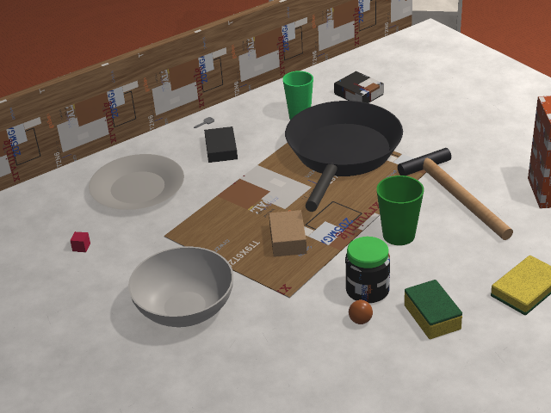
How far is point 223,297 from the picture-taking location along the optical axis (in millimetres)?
1586

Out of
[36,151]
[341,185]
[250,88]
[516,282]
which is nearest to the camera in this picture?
[516,282]

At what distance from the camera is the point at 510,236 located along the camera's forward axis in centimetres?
175.3

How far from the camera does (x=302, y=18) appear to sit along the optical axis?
7.650 ft

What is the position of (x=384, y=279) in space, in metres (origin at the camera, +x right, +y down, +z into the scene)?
(0.180, 0.121, 1.618)

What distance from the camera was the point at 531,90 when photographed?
2163mm

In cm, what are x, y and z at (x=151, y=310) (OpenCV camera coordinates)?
(-20.9, 17.5, 164.3)

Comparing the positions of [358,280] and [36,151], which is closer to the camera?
[358,280]

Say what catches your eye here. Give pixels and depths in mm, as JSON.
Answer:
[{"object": "jar", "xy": [368, 269], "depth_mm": 1596}, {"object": "plate", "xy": [136, 181], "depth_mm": 1960}]

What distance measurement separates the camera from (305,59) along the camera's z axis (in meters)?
2.400

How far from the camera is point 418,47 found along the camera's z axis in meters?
2.349

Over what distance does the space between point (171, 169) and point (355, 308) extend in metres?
0.567

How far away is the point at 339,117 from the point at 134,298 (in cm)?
68.5

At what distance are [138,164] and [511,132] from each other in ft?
2.549

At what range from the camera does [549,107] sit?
1756 millimetres

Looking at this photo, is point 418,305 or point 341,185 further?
point 341,185

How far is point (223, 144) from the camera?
201.3 centimetres

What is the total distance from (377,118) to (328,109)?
10.7cm
